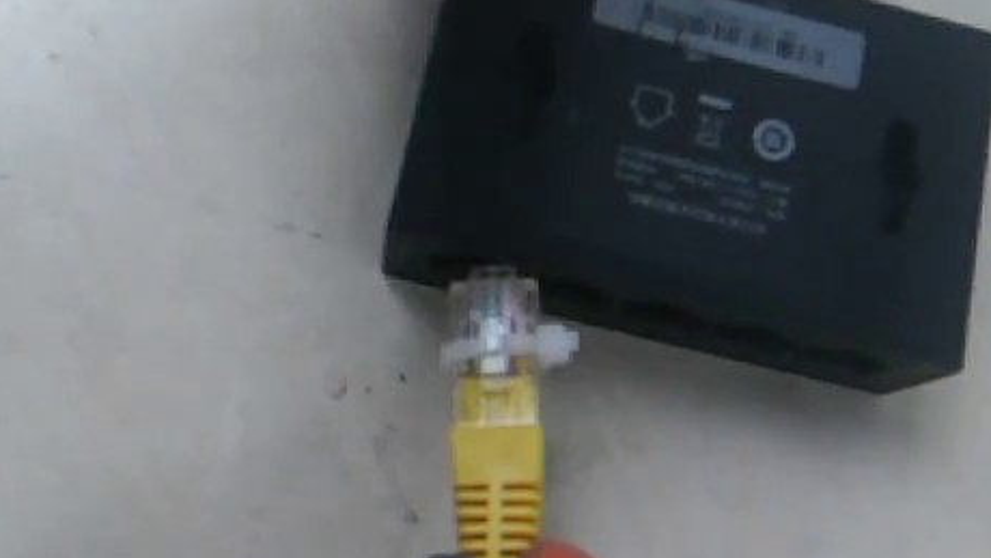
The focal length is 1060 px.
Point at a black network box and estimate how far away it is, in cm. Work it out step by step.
Position in the image: (694, 134)
Opposite edges: (423, 81), (978, 215)
Size in pixels = √((978 − 423)² + (215 − 81)²) = 571 px
Real size ≈ 8.0 cm
Depth = focal length × real size / size in pixels = 1060 × 8.0 / 571 = 14.9 cm
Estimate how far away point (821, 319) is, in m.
0.144
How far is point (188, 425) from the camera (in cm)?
15.3
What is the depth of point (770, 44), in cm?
15.1
